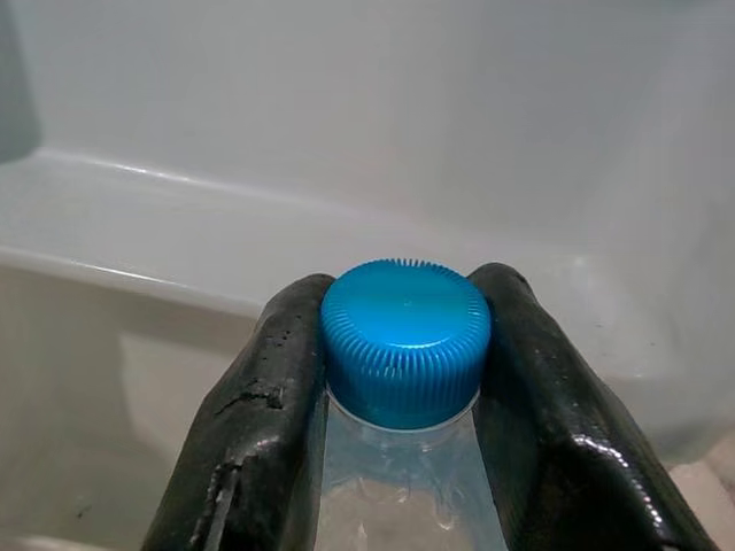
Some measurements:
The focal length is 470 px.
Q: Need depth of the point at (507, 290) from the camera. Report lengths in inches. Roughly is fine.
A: 3
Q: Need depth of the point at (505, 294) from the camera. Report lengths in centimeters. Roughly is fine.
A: 8
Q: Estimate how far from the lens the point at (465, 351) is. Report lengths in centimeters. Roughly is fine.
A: 7
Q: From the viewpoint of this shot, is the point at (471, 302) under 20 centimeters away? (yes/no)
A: yes
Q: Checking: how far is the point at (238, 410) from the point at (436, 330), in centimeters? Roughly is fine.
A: 3
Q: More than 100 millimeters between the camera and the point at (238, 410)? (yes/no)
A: no
